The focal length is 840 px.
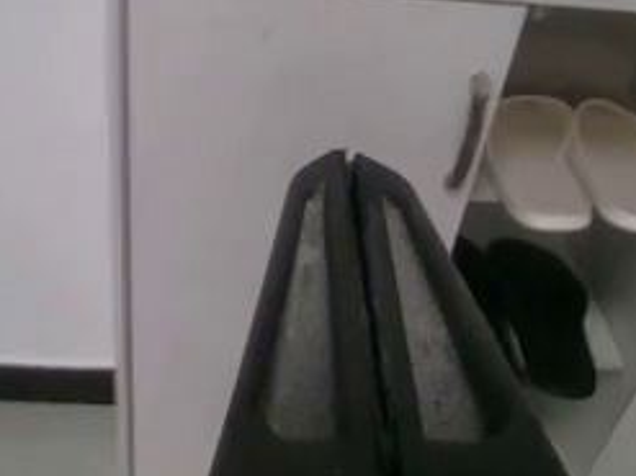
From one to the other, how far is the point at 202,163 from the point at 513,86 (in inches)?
17.86

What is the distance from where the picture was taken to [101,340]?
112.8 cm

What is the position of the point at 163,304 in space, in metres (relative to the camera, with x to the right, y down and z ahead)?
(-0.125, 0.053, 0.665)

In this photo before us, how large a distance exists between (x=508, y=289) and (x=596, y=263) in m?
0.12

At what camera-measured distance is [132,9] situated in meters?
0.50

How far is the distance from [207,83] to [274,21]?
0.197ft

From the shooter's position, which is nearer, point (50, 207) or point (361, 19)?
point (361, 19)

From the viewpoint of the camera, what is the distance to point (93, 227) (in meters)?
0.99

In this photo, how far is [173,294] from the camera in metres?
0.66

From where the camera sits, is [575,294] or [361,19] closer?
[361,19]

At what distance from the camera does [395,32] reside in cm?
53.2

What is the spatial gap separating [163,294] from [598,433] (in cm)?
53.1

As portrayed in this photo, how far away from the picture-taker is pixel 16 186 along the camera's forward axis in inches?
37.28

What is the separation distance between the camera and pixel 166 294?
25.94 inches

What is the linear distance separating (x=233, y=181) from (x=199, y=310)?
133 millimetres

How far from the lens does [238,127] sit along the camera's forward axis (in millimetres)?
564

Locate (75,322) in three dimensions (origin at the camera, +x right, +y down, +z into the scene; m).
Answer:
(-0.324, 0.112, 1.102)

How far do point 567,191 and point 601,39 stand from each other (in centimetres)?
24.8

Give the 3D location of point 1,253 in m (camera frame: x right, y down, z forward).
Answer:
(-0.391, 0.019, 1.012)

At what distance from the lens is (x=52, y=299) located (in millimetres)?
1073
